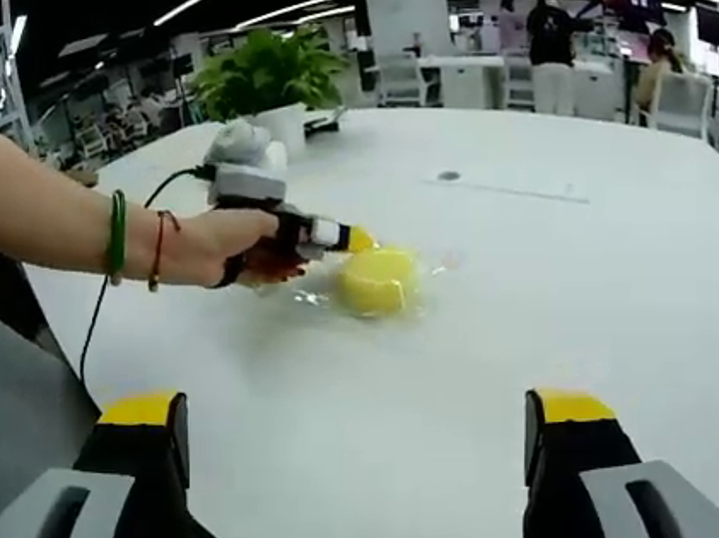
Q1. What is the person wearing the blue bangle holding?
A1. The bangle is green; they hold a gripper-like device.

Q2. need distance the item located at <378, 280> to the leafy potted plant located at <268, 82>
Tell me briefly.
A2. Looks like 593 millimeters.

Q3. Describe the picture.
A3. A person's arm holds a yellow-tipped device against a round yellow item in clear wrapping on a white table, with a potted plant and an office behind.

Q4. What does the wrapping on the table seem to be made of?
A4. Clear plastic

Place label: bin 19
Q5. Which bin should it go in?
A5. It should go in bin 19.

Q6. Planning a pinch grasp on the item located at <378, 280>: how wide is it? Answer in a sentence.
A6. My estimate is 76 millimeters.

